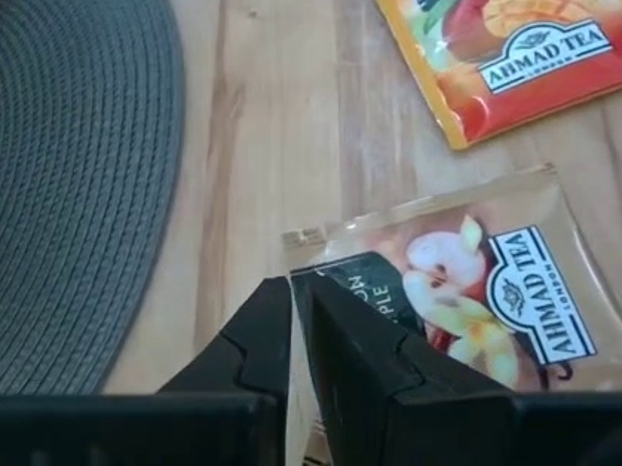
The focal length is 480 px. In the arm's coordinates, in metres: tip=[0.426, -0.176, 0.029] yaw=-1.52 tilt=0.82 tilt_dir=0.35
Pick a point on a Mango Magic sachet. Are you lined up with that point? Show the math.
Mango Magic sachet: pixel (526, 30)
Going straight down, the gripper lands at: (313, 309)
Error right in the image ≈ 0.068 m
Error up in the image ≈ 0.073 m
Image right, in the arm's axes = (cos(yaw), sin(yaw)) = (cos(-1.52), sin(-1.52)) = (0.051, -0.999)
Image up, in the arm's axes = (-sin(yaw), cos(yaw)) = (0.999, 0.051)
Move = error right · image right + error up · image up = 0.068 · (0.051, -0.999) + 0.073 · (0.999, 0.051) = (0.076, -0.064) m
Target = tip + move = (0.426, -0.176) + (0.076, -0.064) = (0.502, -0.240) m
Distance to move = √(0.076² + (-0.064)²) = 0.099 m
Lined up (within 0.02 m)? 0.099 ≥ 0.02, so no
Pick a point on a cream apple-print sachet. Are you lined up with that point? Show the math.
Cream apple-print sachet: pixel (481, 288)
Going straight down, the gripper lands at: (313, 309)
Error right in the image ≈ 0.043 m
Error up in the image ≈ 0.001 m
Image right, in the arm's axes = (cos(yaw), sin(yaw)) = (cos(-1.52), sin(-1.52)) = (0.051, -0.999)
Image up, in the arm's axes = (-sin(yaw), cos(yaw)) = (0.999, 0.051)
Move = error right · image right + error up · image up = 0.043 · (0.051, -0.999) + 0.001 · (0.999, 0.051) = (0.003, -0.043) m
Target = tip + move = (0.426, -0.176) + (0.003, -0.043) = (0.429, -0.219) m
Distance to move = √(0.003² + (-0.043)²) = 0.043 m
Lined up (within 0.02 m)? 0.043 ≥ 0.02, so no
